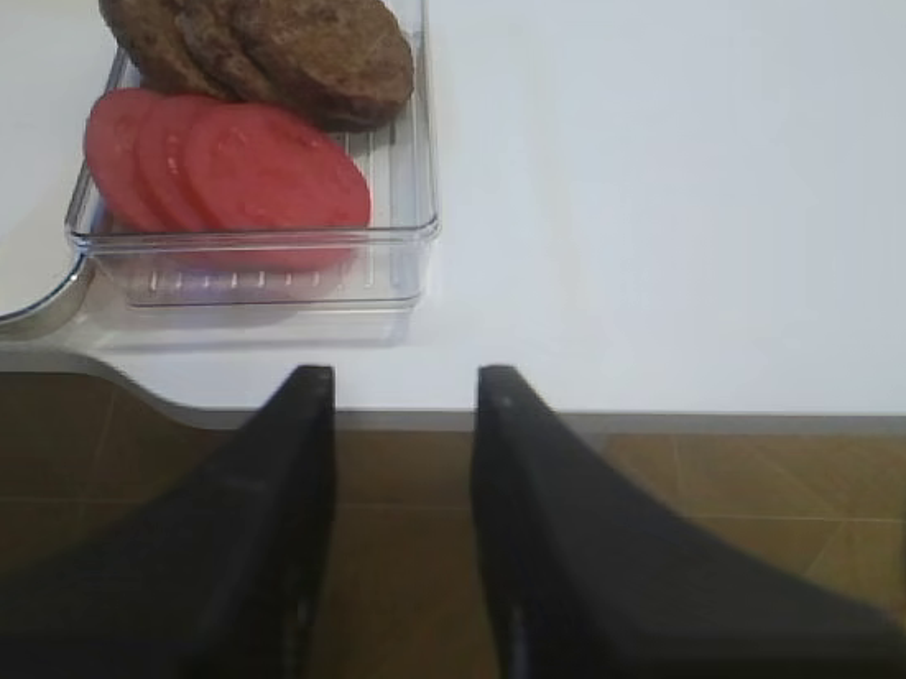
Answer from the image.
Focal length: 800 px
**Question:** If I want the fingers aimed exactly at the patty at (324,38), how do I shift them without going forward? Use meters. Leave out the unit. Count left and down as positive.
**Answer:** [0.035, -0.027]

**Question:** tcp to the patty at (324,38) along the approach axis, how far
Use meters. Leave out the unit.
**Answer:** 0.272

